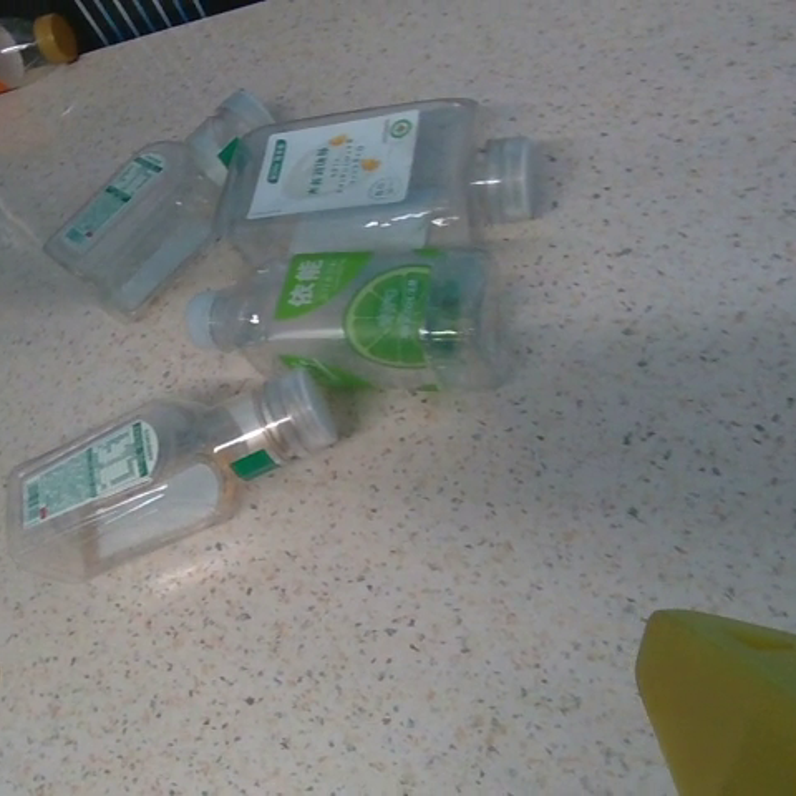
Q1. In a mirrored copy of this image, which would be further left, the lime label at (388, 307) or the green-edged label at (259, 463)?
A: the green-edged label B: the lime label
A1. B: the lime label

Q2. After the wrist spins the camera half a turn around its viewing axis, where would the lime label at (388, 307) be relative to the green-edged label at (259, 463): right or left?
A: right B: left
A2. B: left

